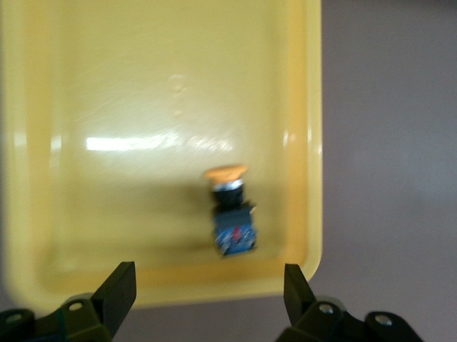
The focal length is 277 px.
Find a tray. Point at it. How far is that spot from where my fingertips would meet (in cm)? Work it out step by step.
Where the fingertips would meet: pixel (212, 272), depth ≈ 16.4 cm
Tray: pixel (87, 93), depth ≈ 24.8 cm
Forward = object depth - fingertip depth = 24.8 - 16.4 = 8.4 cm
Right of the fingertips ≈ -11.9 cm
Down from the fingertips ≈ -13.1 cm
Distance = √(forward² + right² + down²) = √(8.4² + (-11.9)² + (-13.1)²) = 19.6 cm
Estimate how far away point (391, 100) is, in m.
0.302
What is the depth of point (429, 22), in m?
0.308
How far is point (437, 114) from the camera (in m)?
0.313
